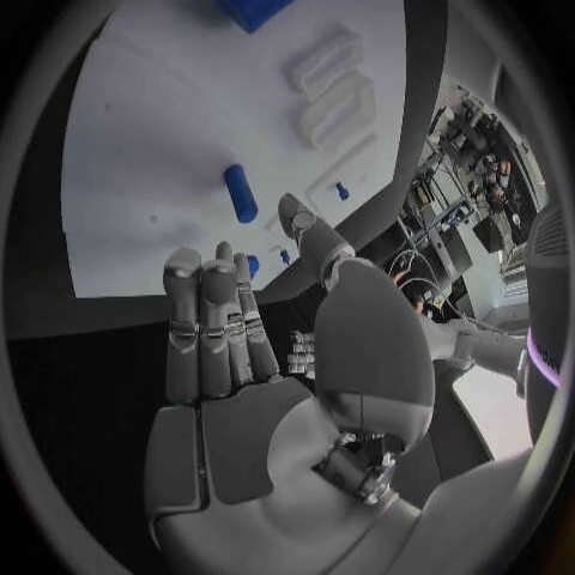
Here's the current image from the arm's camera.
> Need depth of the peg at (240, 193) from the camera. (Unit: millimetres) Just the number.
111
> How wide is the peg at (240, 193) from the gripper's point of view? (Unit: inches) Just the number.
0.6
